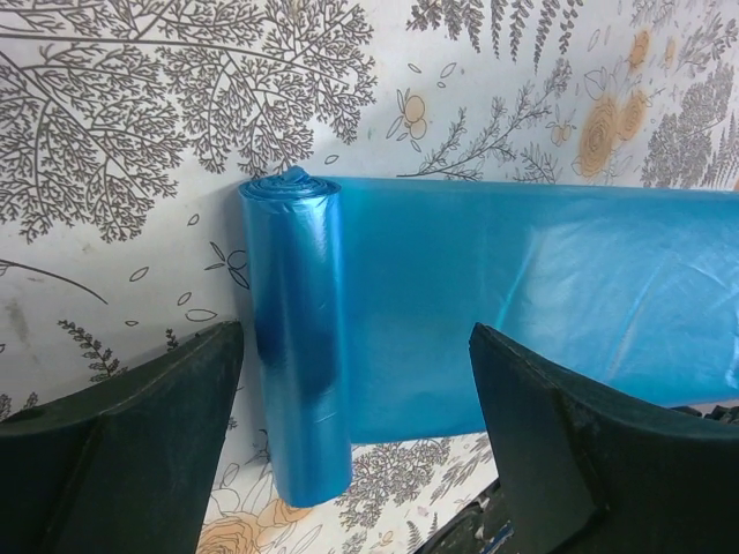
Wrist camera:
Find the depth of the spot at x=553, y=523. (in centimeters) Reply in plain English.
Relative to the camera, the spot at x=553, y=523 sits at a depth of 8.8 cm.
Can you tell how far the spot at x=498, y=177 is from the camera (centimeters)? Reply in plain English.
The spot at x=498, y=177 appears at a camera distance of 21.5 cm.
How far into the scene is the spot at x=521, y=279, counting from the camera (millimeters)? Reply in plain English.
From the lens, the spot at x=521, y=279 is about 168 mm away.
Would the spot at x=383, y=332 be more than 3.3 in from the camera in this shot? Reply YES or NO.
YES
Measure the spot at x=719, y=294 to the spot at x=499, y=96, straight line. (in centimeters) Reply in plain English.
The spot at x=499, y=96 lies at a distance from the spot at x=719, y=294 of about 12.8 cm.
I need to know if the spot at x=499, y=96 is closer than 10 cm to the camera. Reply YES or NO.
NO
